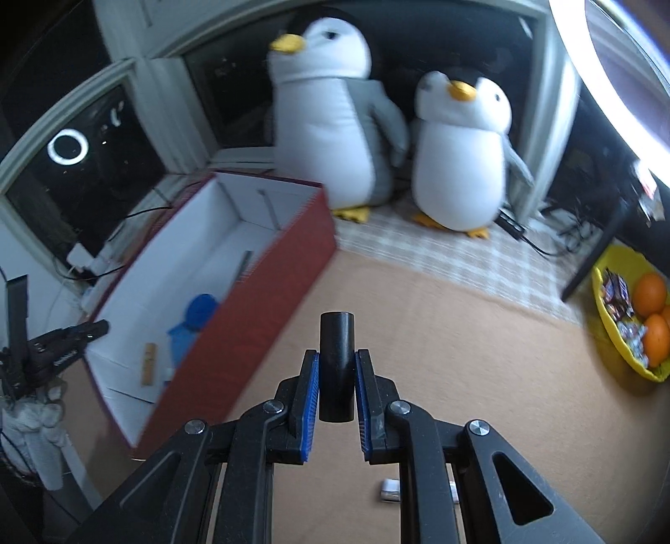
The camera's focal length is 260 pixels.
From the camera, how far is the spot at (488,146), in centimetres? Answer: approximately 21.0 cm
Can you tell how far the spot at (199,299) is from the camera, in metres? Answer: approximately 0.300 m
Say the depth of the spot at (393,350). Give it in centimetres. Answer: approximately 24.9 cm
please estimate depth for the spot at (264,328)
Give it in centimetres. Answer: approximately 24.2 cm
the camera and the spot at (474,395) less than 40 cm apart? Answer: yes
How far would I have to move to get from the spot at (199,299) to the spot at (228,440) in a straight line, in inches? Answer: approximately 10.9 in
